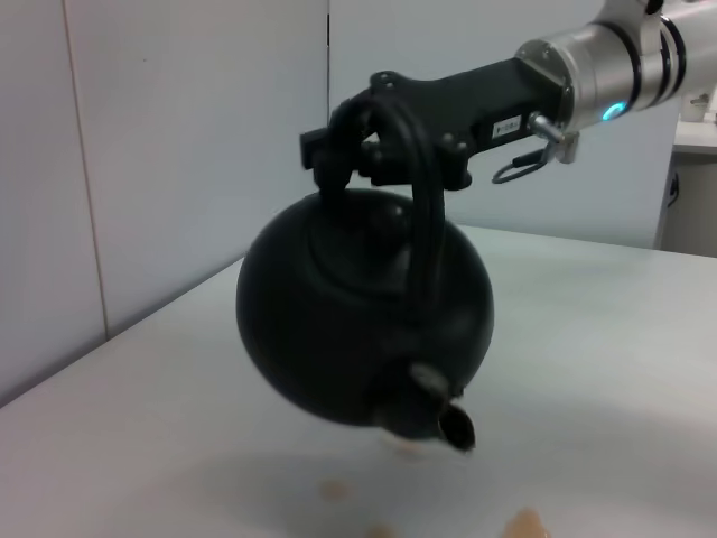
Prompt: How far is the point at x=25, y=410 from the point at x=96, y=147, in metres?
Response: Somewhere around 0.195 m.

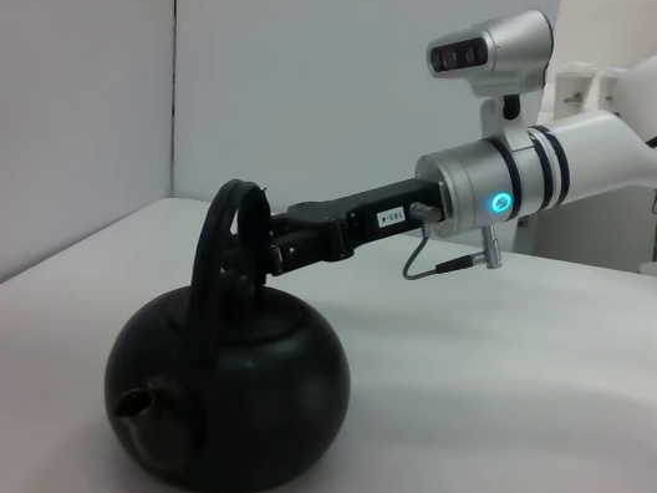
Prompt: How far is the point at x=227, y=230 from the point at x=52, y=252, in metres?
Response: Somewhere around 0.386 m.

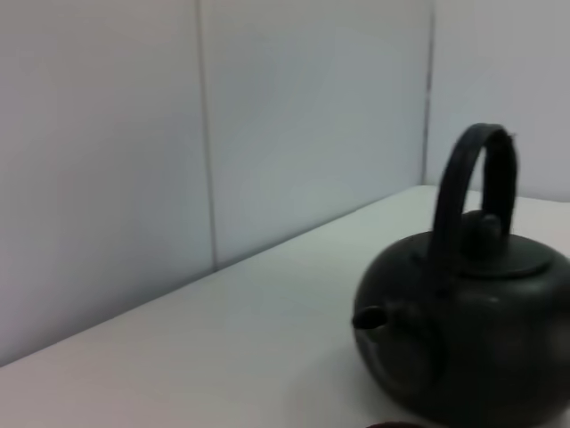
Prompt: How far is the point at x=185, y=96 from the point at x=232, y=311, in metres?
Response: Somewhere around 0.184 m.

